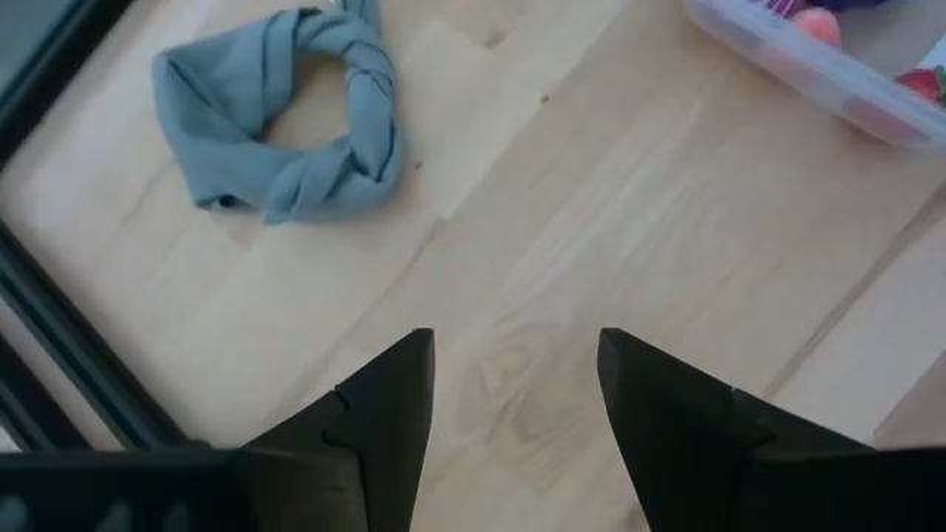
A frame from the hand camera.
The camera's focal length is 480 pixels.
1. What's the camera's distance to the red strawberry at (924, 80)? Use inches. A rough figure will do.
Roughly 9 in
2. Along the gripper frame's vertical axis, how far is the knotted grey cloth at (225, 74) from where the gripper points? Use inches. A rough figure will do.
Up by 3 in
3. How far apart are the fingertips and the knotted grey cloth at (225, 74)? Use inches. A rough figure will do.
Roughly 11 in
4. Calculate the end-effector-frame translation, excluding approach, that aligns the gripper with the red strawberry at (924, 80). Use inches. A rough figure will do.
Right by 8 in / up by 2 in
